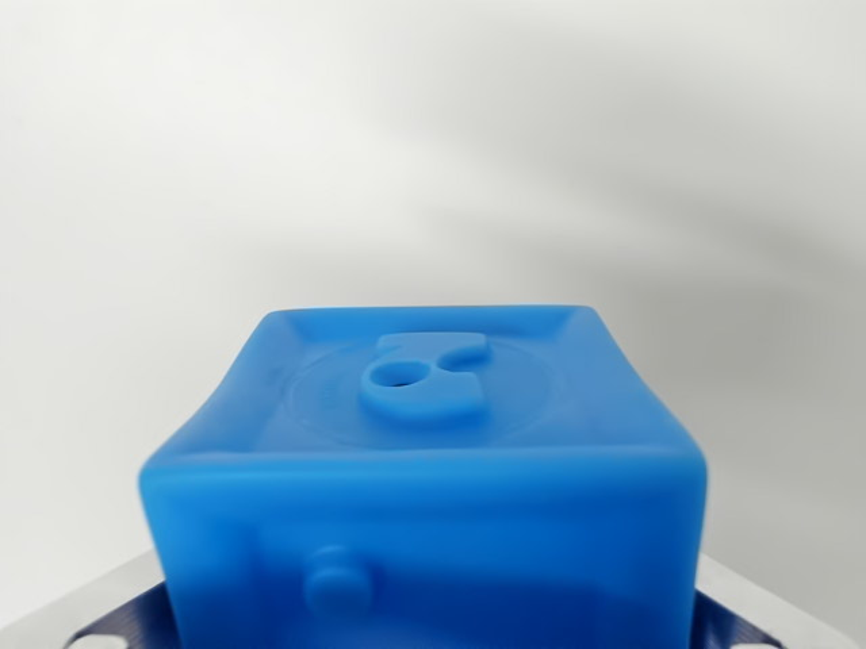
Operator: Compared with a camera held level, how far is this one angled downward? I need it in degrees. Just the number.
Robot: 74
